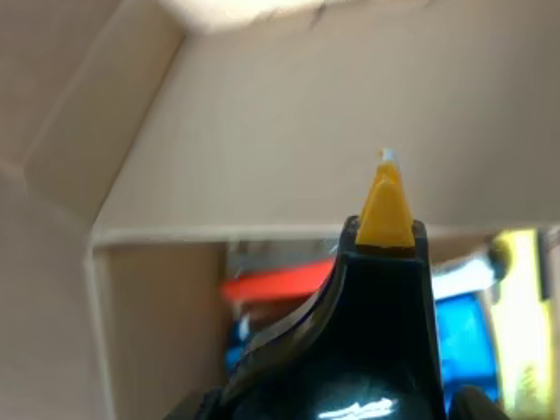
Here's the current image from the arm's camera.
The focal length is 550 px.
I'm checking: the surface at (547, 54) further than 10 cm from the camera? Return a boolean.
True
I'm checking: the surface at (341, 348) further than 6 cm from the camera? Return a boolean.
True
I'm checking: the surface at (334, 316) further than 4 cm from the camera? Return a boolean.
True
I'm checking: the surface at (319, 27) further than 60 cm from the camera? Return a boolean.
False
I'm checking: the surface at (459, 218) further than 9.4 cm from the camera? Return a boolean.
True
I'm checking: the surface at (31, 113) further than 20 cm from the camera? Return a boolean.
True
